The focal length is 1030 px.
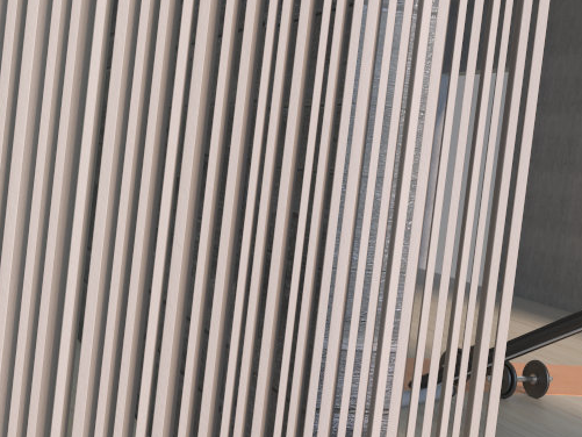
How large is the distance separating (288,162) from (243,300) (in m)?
0.21

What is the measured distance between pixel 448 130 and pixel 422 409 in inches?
111

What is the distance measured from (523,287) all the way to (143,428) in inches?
310

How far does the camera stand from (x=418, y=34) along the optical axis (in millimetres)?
1582

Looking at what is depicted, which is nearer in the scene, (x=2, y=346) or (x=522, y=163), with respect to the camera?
(x=2, y=346)

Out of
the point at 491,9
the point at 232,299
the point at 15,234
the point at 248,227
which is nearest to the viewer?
the point at 15,234

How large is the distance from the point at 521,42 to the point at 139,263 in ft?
2.28

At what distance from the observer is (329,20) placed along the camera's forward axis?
152cm

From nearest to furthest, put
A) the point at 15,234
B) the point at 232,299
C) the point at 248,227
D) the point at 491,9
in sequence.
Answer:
the point at 15,234 → the point at 248,227 → the point at 491,9 → the point at 232,299

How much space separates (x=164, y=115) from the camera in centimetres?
148

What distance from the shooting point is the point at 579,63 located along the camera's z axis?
8.55 m

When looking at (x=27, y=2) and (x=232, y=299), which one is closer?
(x=27, y=2)

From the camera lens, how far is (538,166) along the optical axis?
8.97 m

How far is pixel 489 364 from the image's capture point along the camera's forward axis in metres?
4.11

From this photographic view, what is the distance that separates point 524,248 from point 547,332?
5.38 metres

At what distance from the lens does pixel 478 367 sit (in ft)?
5.46

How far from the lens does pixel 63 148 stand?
1403 millimetres

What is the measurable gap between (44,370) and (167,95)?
42cm

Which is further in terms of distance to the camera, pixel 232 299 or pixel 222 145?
pixel 232 299

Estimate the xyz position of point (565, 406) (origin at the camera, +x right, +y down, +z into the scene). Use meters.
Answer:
(1.23, 0.84, 4.64)

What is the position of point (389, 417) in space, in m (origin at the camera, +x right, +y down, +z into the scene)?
(0.15, 0.31, 1.62)

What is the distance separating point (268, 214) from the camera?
60.7 inches

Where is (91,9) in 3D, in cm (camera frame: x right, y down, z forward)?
(-28, -29, 144)
